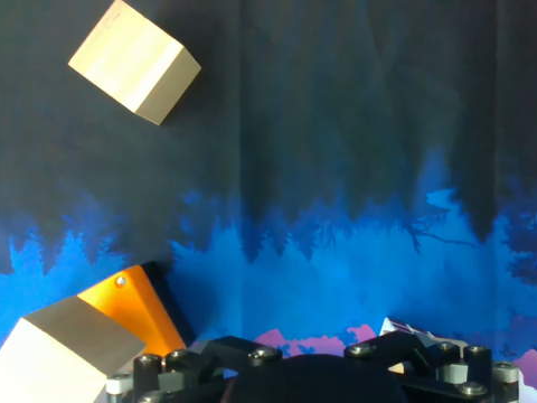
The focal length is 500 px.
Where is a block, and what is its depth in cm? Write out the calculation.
Position in the image: (131, 59)
Endpoints: (111, 97), (161, 29)
Apparent span = √((161 − 111)² + (97 − 29)²) = 84 px
True span ≈ 6.0 cm
Distance from the camera = focal length × true span ÷ apparent span = 500 × 6.0 ÷ 84 = 35.7 cm
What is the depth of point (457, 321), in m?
0.426
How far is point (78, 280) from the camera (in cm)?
41.9
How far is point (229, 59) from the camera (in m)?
0.423
